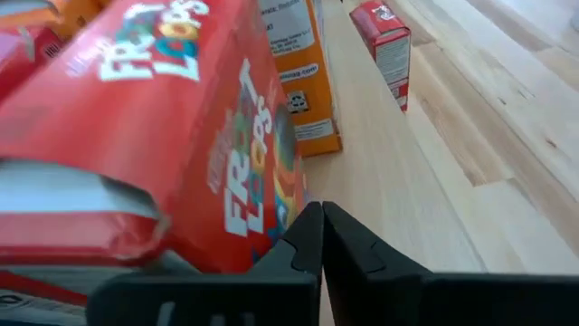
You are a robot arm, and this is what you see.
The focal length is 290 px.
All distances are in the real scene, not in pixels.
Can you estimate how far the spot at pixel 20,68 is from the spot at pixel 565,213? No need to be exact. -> 39 cm
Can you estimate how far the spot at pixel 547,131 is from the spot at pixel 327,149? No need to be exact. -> 31 cm
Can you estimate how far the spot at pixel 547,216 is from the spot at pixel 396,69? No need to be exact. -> 21 cm
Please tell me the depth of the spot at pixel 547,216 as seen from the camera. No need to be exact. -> 27 cm
